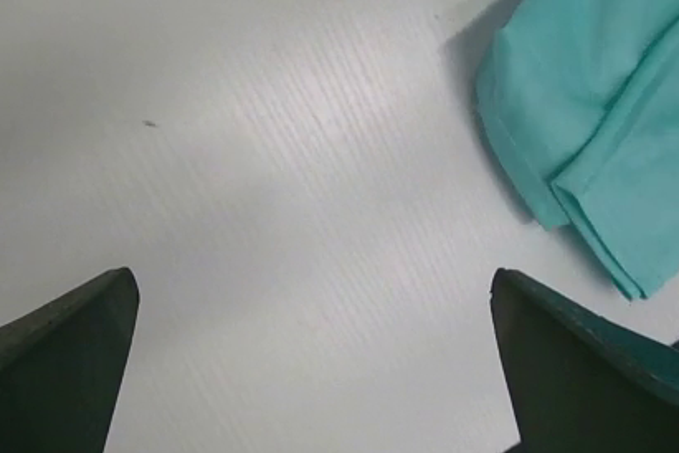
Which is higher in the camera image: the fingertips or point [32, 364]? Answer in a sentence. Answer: The fingertips are higher in the camera image.
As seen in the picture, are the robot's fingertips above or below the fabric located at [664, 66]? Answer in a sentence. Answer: In the picture, the robot's fingertips are below the fabric located at [664, 66].
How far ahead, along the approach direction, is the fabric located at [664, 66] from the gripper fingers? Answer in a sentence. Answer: Ignoring sideways offset, the fabric located at [664, 66] is ahead of the fingertips along the approach axis by 22 centimetres.
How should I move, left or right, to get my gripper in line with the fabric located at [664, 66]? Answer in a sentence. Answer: The lateral correction needed for the fabric located at [664, 66] is to the right.
